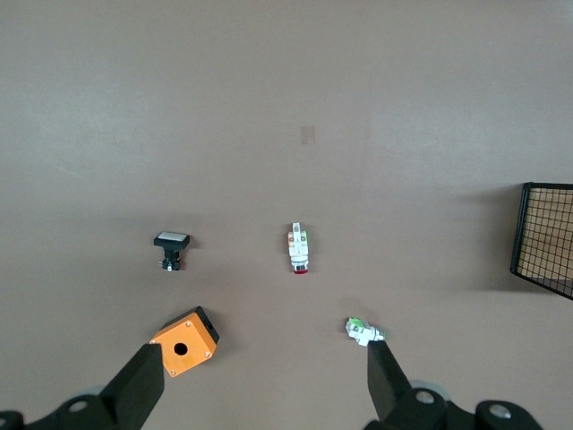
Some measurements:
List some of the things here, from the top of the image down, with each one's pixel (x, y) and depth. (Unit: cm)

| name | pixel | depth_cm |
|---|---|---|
| white electrical connector | [297, 237] | 55.4 |
| black wire basket | [543, 254] | 53.3 |
| white electrical connector | [361, 331] | 56.8 |
| orange box | [190, 339] | 54.4 |

